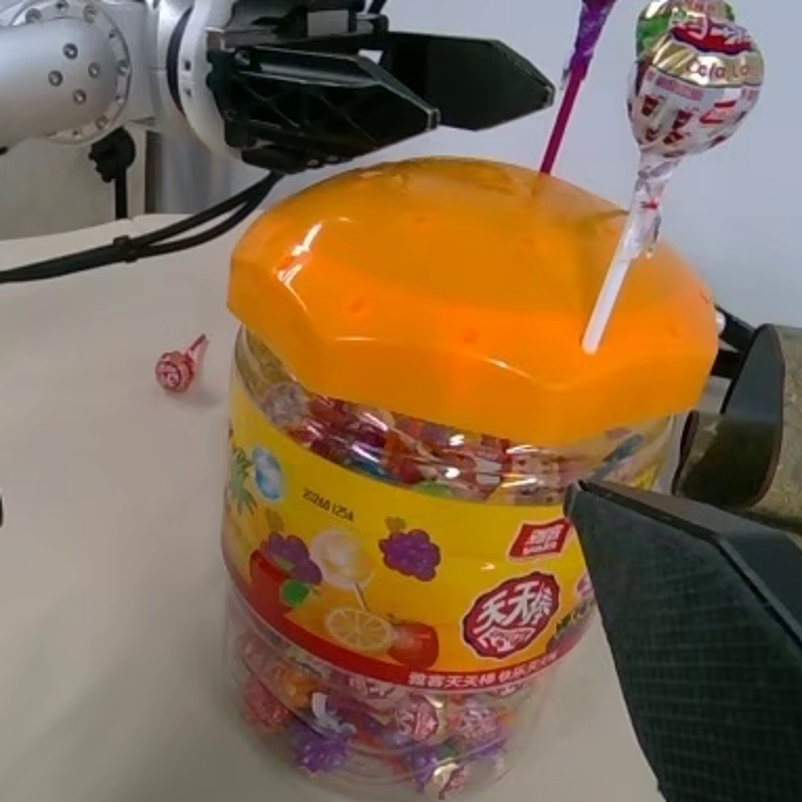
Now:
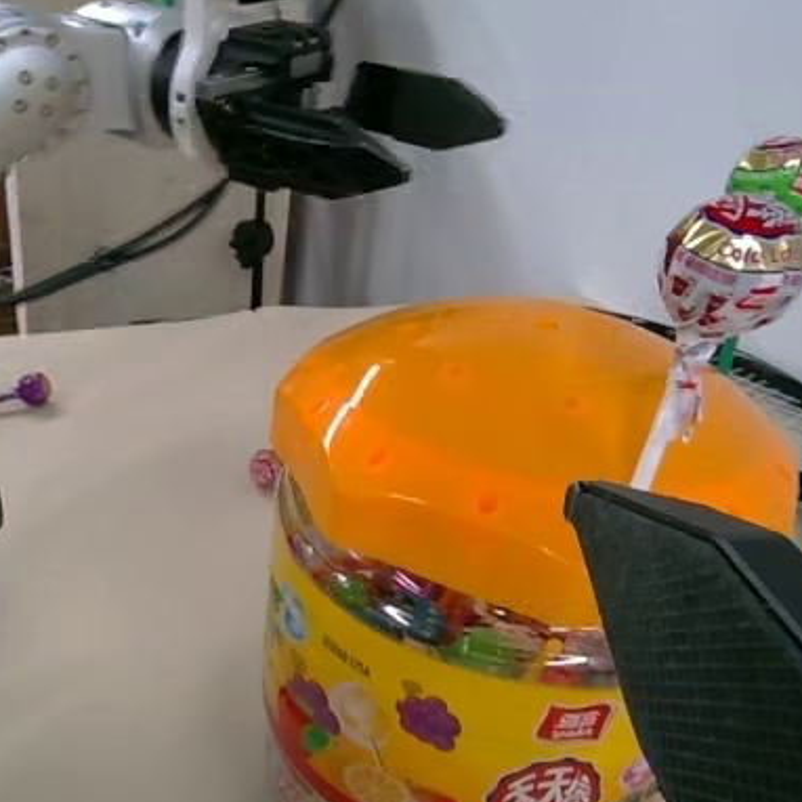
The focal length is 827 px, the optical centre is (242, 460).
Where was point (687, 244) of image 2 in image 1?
[657, 64]
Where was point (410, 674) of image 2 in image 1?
[393, 511]
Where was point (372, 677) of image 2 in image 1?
[356, 519]
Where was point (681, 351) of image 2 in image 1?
[645, 173]
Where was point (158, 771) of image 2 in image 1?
[118, 659]
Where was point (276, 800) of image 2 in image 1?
[241, 668]
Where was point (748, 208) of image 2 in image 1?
[711, 28]
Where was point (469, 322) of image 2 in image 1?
[416, 177]
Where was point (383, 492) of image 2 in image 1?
[365, 335]
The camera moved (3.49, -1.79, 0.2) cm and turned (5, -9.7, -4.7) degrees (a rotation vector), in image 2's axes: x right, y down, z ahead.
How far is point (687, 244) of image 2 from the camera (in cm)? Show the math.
In image 1: (657, 64)
Lens distortion: too large to triangulate
Depth ≈ 15.6 cm
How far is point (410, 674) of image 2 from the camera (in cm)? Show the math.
In image 1: (393, 511)
Lens distortion: small
Without the rotation = (393, 511) rotated by (-5, 9.7, 4.7) degrees = (538, 607)
Shift in x = 538 - 410 = 128 px
Pixels from centre = 538 - 242 = 296 px
Depth = (focal length × move right - pixels from centre × move ahead) / shift = (827 × 3.49 - 296 × 0.2) / 128 = (2886.23 - 59.2) / 128 = 2827.03 / 128 = 22.1 cm
